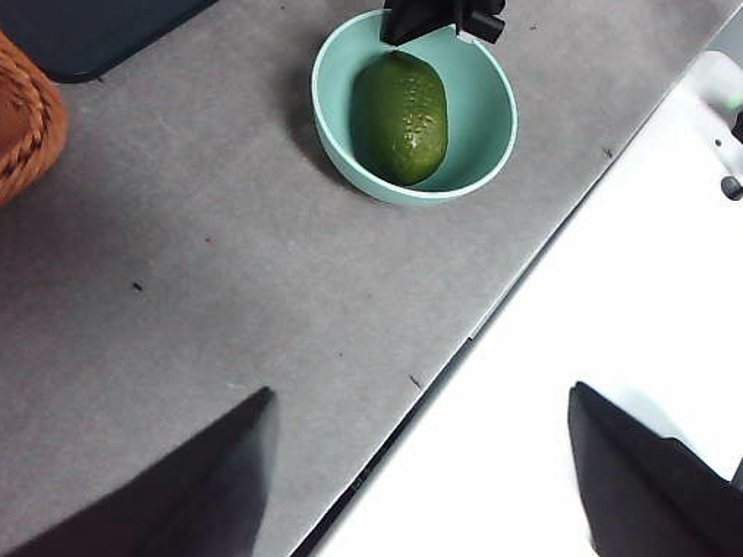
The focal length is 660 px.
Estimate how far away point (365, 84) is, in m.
0.39
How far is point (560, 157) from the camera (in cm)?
46.2
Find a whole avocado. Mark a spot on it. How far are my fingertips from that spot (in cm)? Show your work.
Where the fingertips would meet: at (430, 404), depth ≈ 12.3 cm
Whole avocado: at (400, 115), depth ≈ 37.1 cm
Forward = object depth − fingertip depth = 37.1 − 12.3 = 24.8 cm
Right of the fingertips ≈ -1.5 cm
Down from the fingertips ≈ -10.2 cm
Total distance = √(forward² + right² + down²) = √(24.8² + (-1.5)² + (-10.2)²) = 26.9 cm
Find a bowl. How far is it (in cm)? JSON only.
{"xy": [481, 128], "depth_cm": 41.1}
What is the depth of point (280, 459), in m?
0.35
